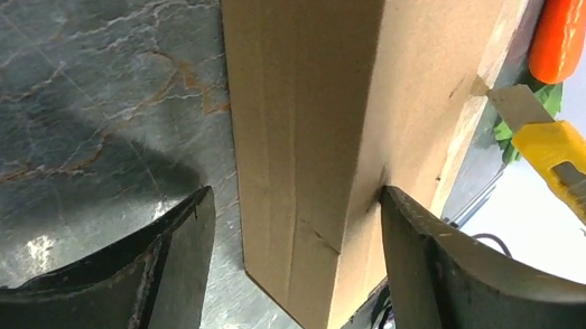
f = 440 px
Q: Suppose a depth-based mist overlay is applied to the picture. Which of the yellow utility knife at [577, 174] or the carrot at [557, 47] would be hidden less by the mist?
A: the yellow utility knife
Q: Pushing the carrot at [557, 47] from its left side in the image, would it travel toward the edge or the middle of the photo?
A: the edge
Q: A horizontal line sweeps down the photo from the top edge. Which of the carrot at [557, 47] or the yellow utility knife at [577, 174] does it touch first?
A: the carrot
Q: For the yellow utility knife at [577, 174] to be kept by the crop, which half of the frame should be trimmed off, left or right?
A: left
